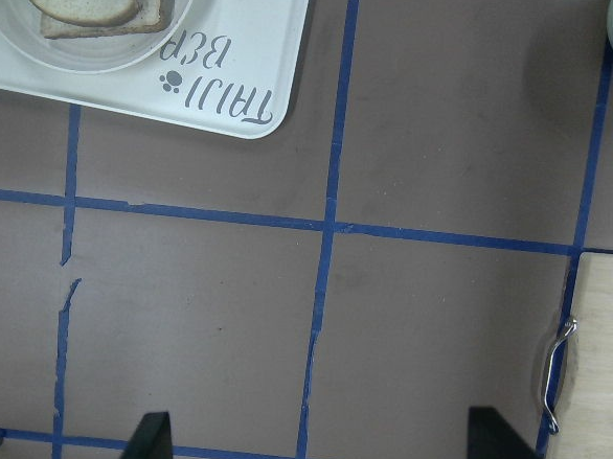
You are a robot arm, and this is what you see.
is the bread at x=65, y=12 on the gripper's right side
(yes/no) No
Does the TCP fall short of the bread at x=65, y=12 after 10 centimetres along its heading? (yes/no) Yes
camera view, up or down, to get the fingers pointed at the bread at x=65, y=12 up
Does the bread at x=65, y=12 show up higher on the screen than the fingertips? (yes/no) Yes
